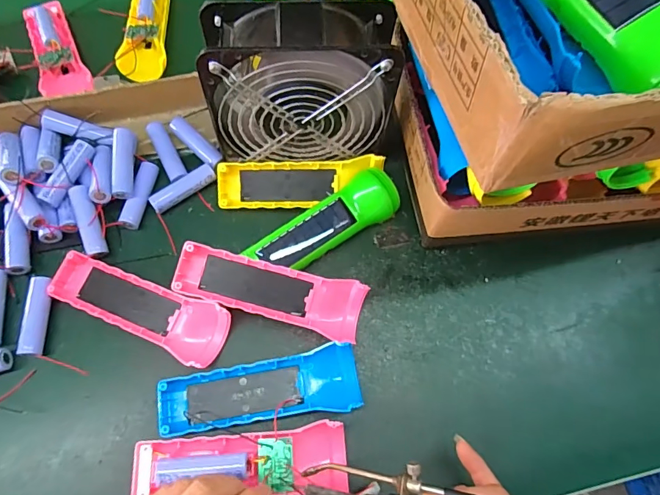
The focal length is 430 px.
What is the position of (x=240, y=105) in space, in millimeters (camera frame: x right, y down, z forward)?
(-70, -111, 335)

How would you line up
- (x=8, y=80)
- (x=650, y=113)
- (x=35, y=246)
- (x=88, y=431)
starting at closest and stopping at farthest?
(x=650, y=113), (x=88, y=431), (x=35, y=246), (x=8, y=80)

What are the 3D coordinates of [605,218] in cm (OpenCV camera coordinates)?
(23.7, -2.5, 38.0)

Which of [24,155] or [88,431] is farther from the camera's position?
[24,155]

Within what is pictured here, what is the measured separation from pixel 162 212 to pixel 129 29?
0.742ft

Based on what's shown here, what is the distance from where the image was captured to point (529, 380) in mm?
365

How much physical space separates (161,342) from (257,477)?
0.418ft

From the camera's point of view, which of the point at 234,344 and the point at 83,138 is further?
the point at 83,138

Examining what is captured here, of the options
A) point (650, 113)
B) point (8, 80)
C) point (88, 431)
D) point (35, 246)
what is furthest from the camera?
point (8, 80)

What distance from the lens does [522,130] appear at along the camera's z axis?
0.673 ft

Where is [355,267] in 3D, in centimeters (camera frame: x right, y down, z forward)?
(2.3, 1.8, 39.8)

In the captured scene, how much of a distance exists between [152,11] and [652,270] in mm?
588

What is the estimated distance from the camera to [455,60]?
0.239m

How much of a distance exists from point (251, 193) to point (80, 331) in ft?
0.634

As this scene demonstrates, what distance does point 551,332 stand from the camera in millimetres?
382

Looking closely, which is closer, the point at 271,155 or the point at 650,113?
the point at 650,113

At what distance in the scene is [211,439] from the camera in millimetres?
322

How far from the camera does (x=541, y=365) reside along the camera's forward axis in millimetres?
370

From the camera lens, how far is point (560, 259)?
41.1 centimetres

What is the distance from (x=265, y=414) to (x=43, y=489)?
0.578ft

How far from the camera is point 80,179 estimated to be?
39.9cm

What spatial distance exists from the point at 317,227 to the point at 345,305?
7.3 cm

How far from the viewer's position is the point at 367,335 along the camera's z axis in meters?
0.373
